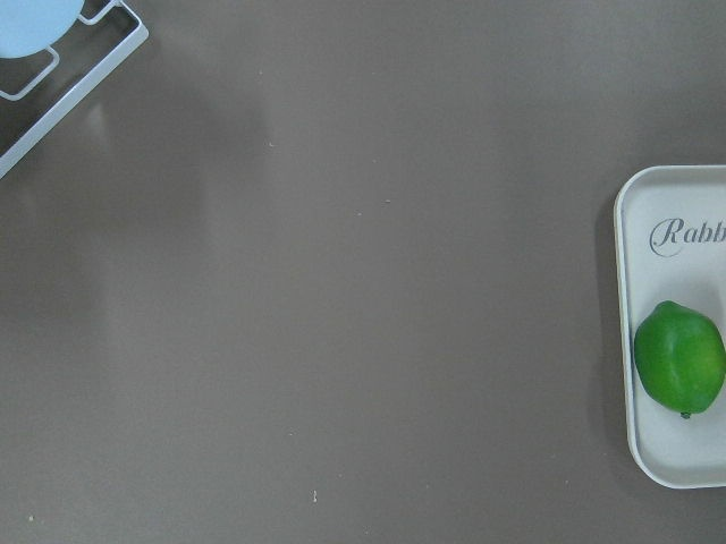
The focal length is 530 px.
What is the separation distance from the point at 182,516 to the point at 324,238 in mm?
216

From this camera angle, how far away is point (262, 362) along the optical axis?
0.369 meters

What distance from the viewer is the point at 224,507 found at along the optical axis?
0.362 metres

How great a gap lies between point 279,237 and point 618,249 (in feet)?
0.799

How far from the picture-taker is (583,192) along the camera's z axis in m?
0.387

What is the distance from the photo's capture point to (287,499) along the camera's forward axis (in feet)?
1.196

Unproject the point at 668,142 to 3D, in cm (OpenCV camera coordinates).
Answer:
(22.8, -9.9, 39.2)

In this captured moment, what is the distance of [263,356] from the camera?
36.9 cm

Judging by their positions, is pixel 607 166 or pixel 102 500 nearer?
pixel 102 500

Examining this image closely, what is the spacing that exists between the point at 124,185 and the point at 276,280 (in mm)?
127

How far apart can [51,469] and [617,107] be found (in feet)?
1.577

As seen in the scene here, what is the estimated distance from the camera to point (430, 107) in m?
0.386

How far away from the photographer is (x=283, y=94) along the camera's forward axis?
38.1 centimetres

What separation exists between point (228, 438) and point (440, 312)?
0.173 metres

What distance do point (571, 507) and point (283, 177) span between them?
1.024 feet

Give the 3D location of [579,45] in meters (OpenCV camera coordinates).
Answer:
(0.162, -0.171, 0.394)

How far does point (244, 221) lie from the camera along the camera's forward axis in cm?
37.5

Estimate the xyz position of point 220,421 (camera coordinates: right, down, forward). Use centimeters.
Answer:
(-9.9, 10.2, 36.6)

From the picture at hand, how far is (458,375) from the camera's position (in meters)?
0.375
